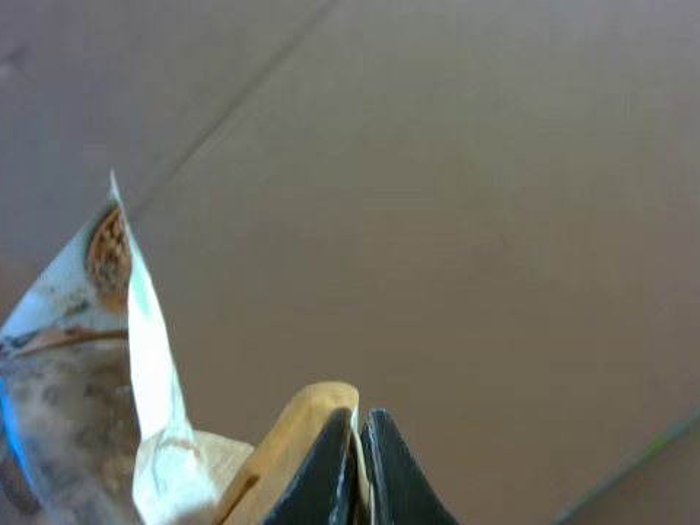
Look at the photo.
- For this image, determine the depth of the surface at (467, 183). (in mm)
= 359
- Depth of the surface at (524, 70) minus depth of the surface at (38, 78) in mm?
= 70
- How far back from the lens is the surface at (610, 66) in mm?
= 340
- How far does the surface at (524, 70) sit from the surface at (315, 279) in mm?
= 212
